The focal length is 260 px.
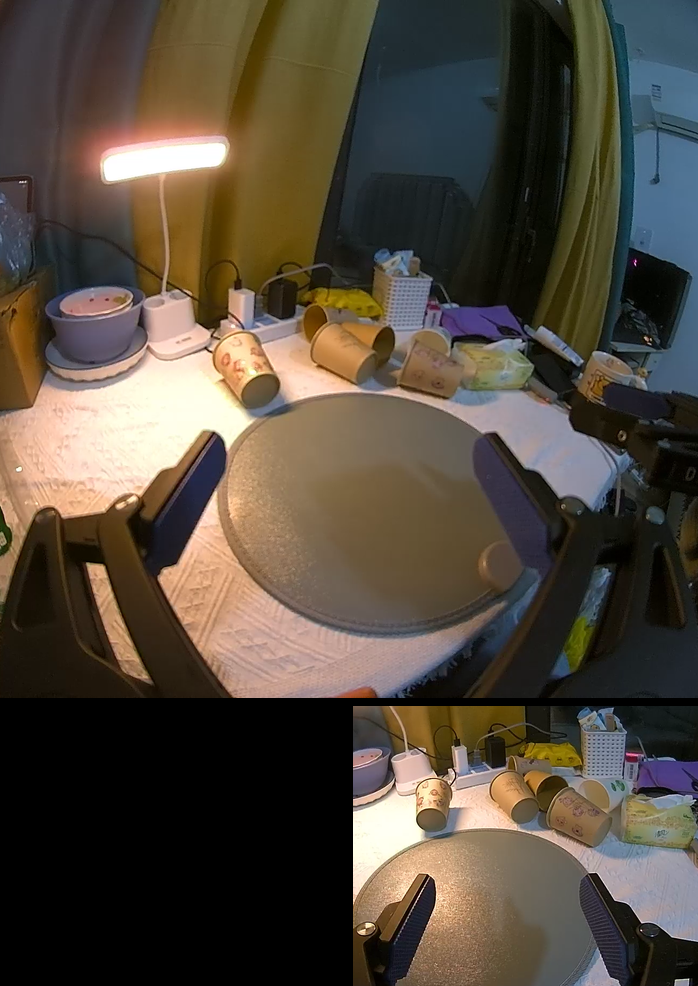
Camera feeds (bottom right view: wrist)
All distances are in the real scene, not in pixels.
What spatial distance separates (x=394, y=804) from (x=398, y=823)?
0.087 meters

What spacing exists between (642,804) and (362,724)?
2.159 feet

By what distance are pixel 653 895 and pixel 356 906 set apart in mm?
393

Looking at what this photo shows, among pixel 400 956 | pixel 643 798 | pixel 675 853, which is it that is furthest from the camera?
pixel 643 798

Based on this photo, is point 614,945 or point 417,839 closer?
point 614,945

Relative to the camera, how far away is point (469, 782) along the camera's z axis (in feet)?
1.856

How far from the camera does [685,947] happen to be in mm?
76

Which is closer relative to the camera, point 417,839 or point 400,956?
point 400,956

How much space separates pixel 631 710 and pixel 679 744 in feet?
1.012

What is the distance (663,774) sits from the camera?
1.668 feet

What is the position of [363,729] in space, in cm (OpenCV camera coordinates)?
(-41.6, -28.6, 52.8)

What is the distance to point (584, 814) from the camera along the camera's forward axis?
14.63 inches

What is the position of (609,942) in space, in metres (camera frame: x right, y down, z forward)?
(0.030, 0.035, 0.087)

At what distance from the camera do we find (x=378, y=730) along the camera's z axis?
0.526m

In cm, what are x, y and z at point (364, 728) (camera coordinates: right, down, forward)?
(-41.2, -28.8, 52.5)

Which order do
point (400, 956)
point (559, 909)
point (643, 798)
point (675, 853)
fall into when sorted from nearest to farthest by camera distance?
point (400, 956) < point (559, 909) < point (675, 853) < point (643, 798)

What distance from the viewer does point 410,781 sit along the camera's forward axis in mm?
569

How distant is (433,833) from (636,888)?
335 millimetres

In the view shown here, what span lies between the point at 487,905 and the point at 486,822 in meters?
0.191

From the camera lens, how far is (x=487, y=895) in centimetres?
32.3

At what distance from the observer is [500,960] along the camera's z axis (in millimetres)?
252

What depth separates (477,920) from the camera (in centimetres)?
29.2
